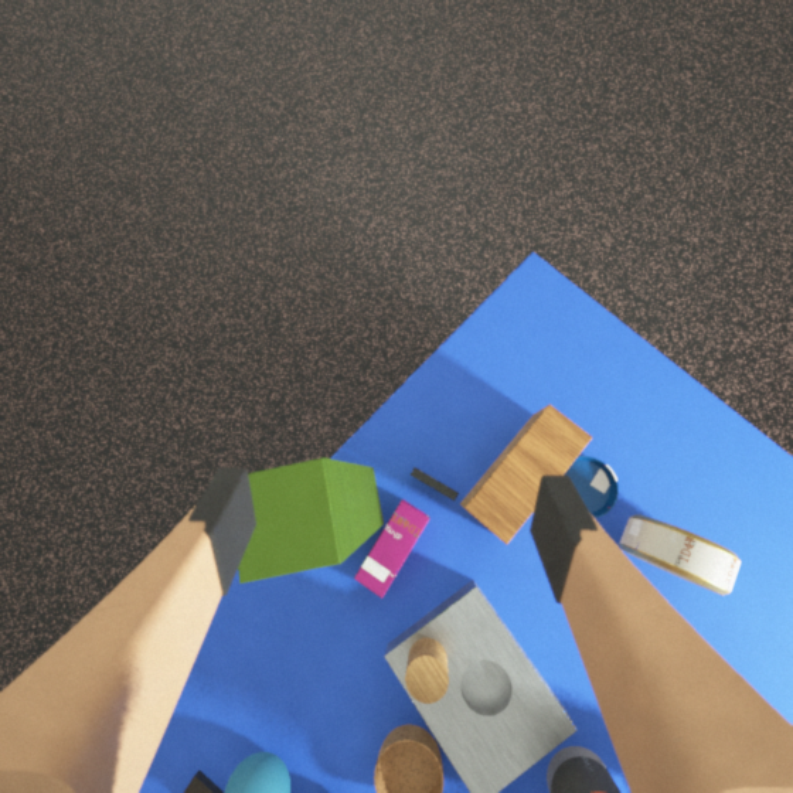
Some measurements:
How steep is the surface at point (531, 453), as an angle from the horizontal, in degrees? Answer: 0
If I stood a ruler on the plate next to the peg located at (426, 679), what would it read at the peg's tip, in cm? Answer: 4.1
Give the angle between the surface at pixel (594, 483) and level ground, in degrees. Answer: 0
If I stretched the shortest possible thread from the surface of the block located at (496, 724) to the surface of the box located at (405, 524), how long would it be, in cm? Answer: 4.1
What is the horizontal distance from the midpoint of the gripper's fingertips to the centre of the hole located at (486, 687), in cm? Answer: 18.5
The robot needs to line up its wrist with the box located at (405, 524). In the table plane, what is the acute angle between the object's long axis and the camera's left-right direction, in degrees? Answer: 58
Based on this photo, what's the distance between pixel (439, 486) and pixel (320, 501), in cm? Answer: 20.5
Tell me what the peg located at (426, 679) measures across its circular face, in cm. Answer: 3.5
